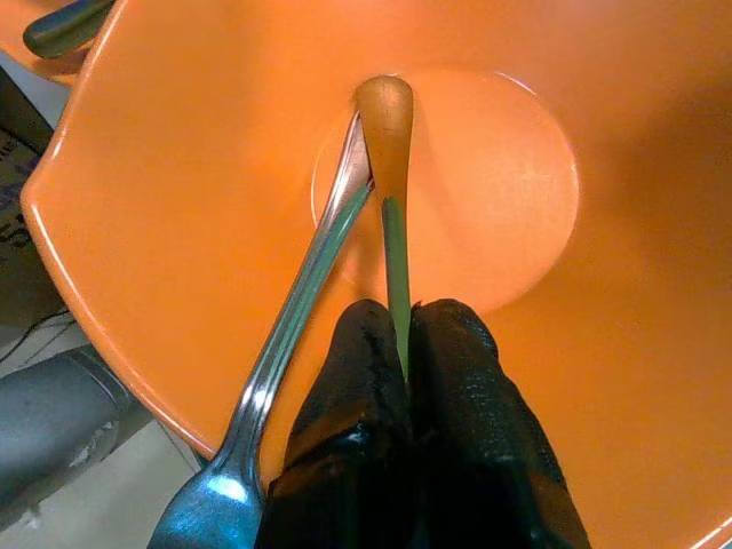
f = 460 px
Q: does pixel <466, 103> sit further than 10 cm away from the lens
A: Yes
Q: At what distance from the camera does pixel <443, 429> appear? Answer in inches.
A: 2.5 in, roughly.
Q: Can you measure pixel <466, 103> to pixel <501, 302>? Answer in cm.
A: Straight line: 6.7 cm.
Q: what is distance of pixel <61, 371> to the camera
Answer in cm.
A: About 33.3 cm from the camera.
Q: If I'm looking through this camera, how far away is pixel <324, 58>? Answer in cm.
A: About 15.0 cm.
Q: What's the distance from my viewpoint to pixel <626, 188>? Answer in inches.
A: Roughly 5.6 in.
